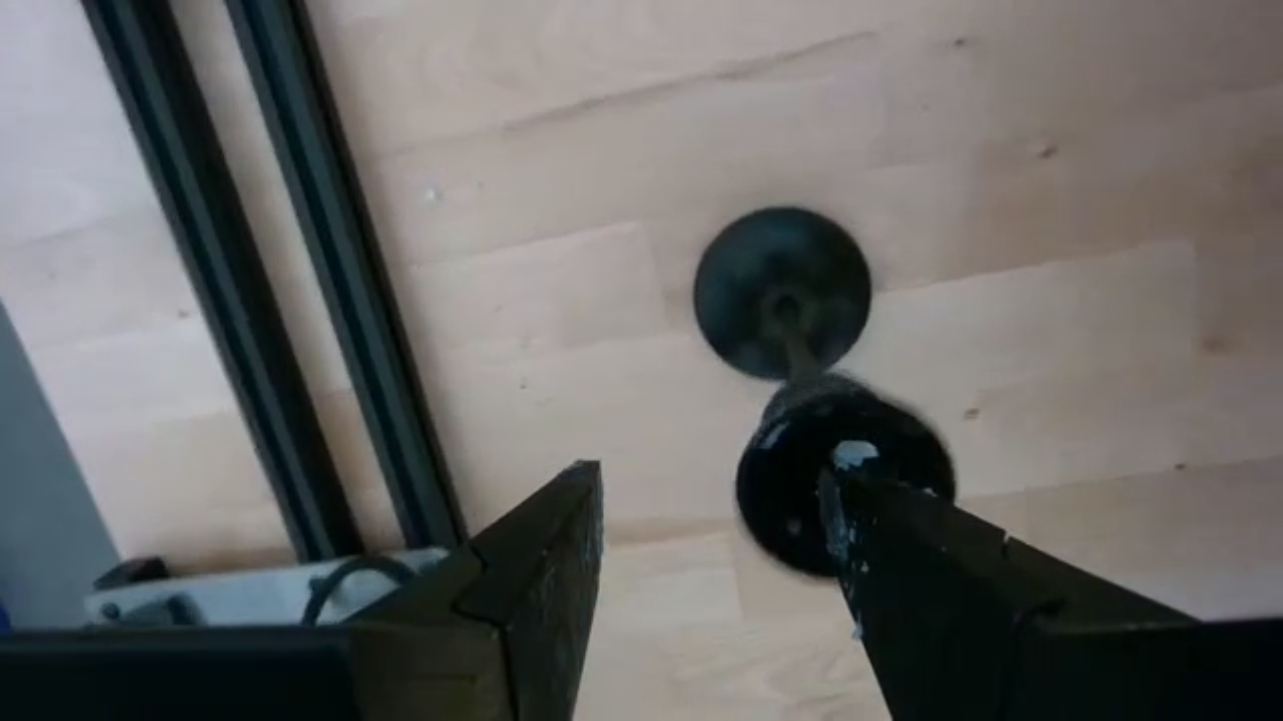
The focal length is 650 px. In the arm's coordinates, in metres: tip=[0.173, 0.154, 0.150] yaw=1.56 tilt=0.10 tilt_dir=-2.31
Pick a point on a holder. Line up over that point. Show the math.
Holder: pixel (788, 319)
Where the gripper would land: (703, 309)
Error right in the image ≈ 0.033 m
Error up in the image ≈ -0.003 m
Image right, in the arm's axes = (cos(yaw), sin(yaw)) = (cos(1.56), sin(1.56)) = (0.011, 1.000)
Image up, in the arm's axes = (-sin(yaw), cos(yaw)) = (-1.000, 0.011)
Move = error right × image right + error up × image up = 0.033 × (0.011, 1.000) + (-0.003) × (-1.000, 0.011) = (0.003, 0.033) m
New position = tip + move = (0.173, 0.154) + (0.003, 0.033) = (0.176, 0.187) m
Distance to move = √(0.003² + 0.033²) = 0.033 m
Lined up already (within 0.02 m)? 0.033 ≥ 0.02, so no
